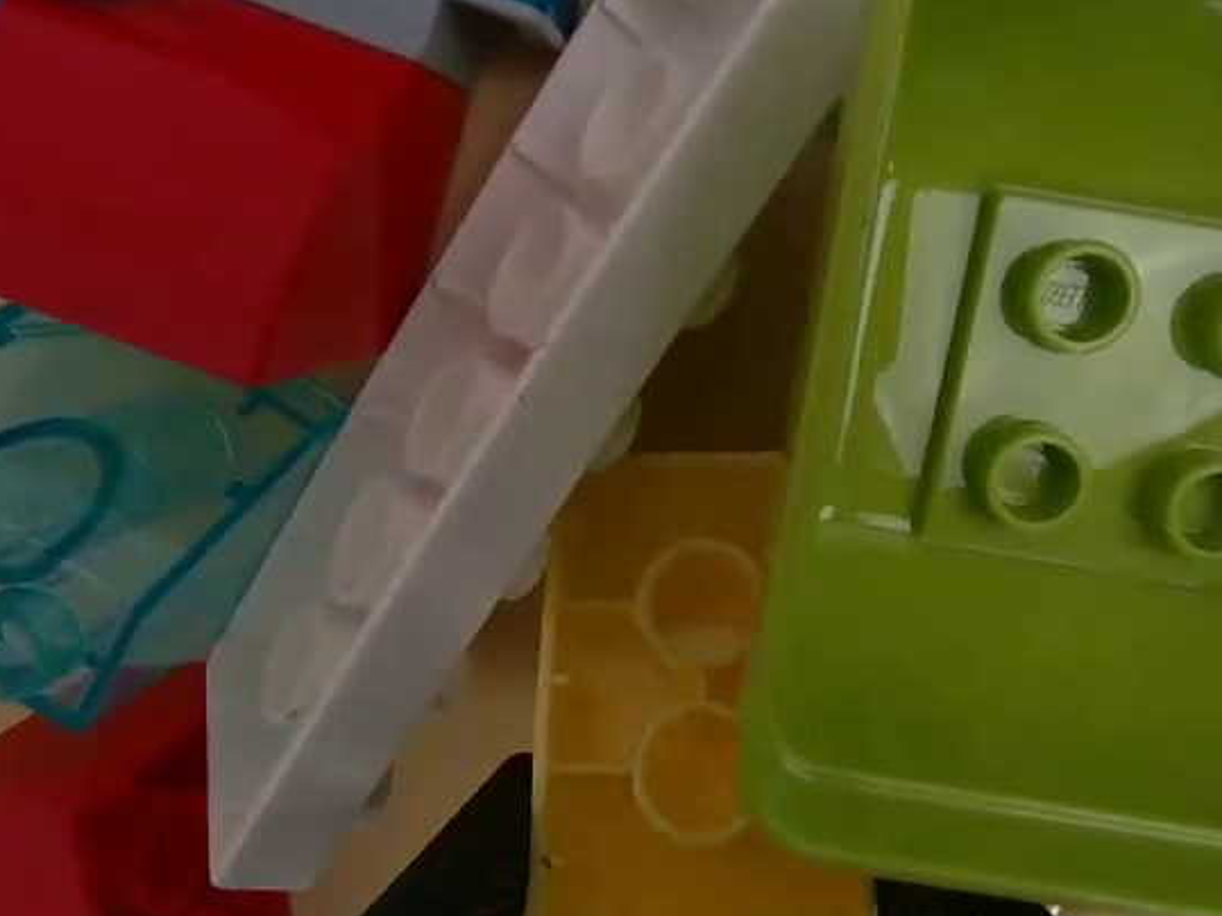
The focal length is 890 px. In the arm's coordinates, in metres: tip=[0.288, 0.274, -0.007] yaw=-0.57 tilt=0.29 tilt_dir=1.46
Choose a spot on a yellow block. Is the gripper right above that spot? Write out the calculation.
Yellow block: at (658, 901)
Going straight down, the gripper lands at: (702, 799)
Error right in the picture ≈ -0.002 m
Error up in the picture ≈ 0.000 m
Picture right, in the arm's axes = (cos(yaw), sin(yaw)) = (cos(-0.57), sin(-0.57)) = (0.842, -0.540)
Picture up, in the arm's axes = (-sin(yaw), cos(yaw)) = (0.540, 0.842)
Move = error right * picture right + error up * picture up = -0.002 * (0.842, -0.540) + 0.000 * (0.540, 0.842) = (-0.002, 0.001) m
New position = tip + move = (0.288, 0.274) + (-0.002, 0.001) = (0.286, 0.275) m
Distance to move = sqrt((-0.002)^2 + 0.001^2) = 0.002 m
Lined up (within 0.02 m)? 0.002 < 0.02, so yes
